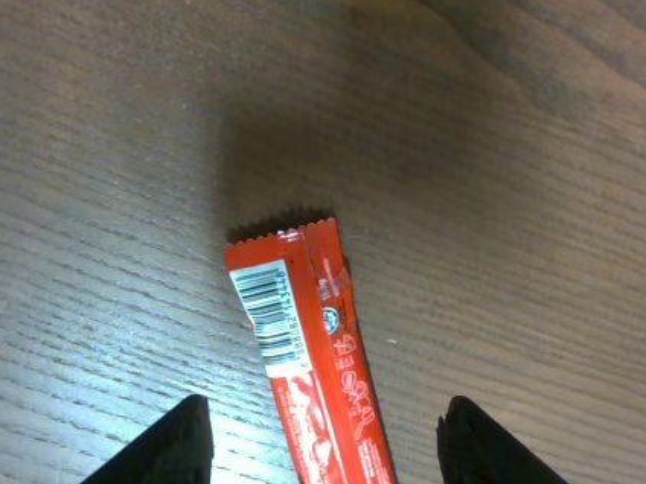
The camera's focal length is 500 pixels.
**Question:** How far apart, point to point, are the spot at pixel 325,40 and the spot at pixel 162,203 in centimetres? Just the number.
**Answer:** 6.6

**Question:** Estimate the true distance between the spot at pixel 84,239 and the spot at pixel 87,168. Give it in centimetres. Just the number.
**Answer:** 2.0

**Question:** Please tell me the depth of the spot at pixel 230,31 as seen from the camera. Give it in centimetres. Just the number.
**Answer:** 13.8

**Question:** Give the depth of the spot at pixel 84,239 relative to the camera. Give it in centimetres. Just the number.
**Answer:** 14.0

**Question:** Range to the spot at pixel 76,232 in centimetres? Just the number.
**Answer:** 14.0

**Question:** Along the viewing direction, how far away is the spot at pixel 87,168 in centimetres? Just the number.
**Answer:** 13.8

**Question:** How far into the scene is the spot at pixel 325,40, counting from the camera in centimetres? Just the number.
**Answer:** 14.2

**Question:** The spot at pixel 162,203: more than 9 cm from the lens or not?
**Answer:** yes

